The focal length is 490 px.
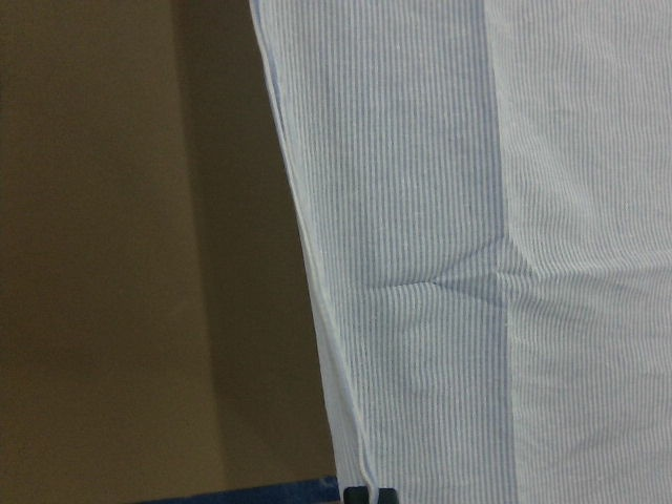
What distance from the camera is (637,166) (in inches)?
9.41

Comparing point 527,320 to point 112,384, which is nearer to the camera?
point 112,384

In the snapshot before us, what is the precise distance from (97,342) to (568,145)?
22.1 centimetres

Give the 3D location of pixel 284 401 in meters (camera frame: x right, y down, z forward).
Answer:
(-0.021, 0.059, 0.195)

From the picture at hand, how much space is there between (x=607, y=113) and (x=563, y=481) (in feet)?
0.576

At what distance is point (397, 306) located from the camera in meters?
0.206

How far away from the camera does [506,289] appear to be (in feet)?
0.708

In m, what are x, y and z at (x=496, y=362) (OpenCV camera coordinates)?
(0.071, 0.048, 0.218)

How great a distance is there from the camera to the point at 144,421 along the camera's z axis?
184 millimetres

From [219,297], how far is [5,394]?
8.1cm

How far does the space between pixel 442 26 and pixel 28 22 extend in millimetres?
165

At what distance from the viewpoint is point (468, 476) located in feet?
0.702

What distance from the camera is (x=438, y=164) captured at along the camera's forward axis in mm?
212

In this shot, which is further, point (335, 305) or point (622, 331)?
point (622, 331)

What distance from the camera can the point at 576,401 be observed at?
22.9cm

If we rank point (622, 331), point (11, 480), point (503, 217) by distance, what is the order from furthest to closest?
point (622, 331) > point (503, 217) > point (11, 480)

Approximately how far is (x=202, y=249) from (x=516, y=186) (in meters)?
0.138

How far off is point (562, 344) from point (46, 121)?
0.235m

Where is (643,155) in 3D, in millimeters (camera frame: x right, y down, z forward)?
(151, -49, 240)

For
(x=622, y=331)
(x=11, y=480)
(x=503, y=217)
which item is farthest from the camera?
(x=622, y=331)

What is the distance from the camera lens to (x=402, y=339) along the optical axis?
0.686 ft

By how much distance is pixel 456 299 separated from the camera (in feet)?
0.700
